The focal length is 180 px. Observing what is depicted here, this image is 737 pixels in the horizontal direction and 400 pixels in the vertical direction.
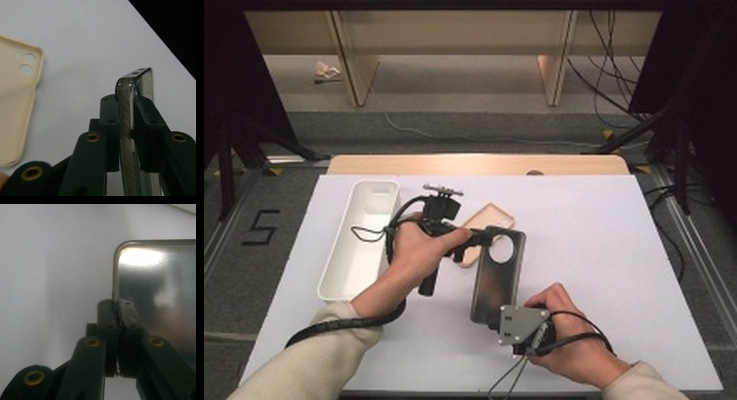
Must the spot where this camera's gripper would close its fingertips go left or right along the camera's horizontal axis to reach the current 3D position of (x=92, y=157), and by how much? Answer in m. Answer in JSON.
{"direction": "left", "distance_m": 0.019}

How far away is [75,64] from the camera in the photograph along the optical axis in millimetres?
296

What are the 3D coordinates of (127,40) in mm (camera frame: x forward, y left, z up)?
(384, -64, 126)

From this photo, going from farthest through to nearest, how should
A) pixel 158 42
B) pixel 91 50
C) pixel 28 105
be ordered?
pixel 158 42 > pixel 91 50 > pixel 28 105

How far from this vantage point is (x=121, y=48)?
1.188ft

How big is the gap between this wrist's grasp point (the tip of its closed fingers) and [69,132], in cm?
14.5

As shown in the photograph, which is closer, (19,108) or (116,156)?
(116,156)

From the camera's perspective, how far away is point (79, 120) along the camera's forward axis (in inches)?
10.02

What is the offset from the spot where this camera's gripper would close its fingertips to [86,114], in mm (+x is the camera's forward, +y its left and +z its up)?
(151, 33, -17)

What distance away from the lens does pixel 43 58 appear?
268 millimetres

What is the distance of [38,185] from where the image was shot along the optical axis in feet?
0.171

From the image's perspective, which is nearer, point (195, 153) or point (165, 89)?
point (195, 153)

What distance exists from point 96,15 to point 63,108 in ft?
0.758

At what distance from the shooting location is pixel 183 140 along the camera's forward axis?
67 mm

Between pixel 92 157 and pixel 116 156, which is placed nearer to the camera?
pixel 92 157

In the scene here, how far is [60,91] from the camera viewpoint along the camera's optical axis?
26.3 cm

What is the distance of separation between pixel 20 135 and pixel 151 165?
0.587 ft

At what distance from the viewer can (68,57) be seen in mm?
297

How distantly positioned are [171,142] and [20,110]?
20.2cm

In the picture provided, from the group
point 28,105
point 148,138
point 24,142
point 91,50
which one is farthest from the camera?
point 91,50

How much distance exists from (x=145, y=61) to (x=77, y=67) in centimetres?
16.2

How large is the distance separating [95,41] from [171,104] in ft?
0.649

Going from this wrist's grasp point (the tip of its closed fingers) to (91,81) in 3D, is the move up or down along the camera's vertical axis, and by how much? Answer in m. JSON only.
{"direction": "up", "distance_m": 0.035}

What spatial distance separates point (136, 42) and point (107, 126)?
354mm

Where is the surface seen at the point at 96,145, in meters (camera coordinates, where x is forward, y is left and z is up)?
(0.067, 0.000, -0.018)

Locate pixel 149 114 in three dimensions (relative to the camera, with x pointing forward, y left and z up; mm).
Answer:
(83, -24, -8)

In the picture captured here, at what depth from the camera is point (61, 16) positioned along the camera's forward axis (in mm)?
333
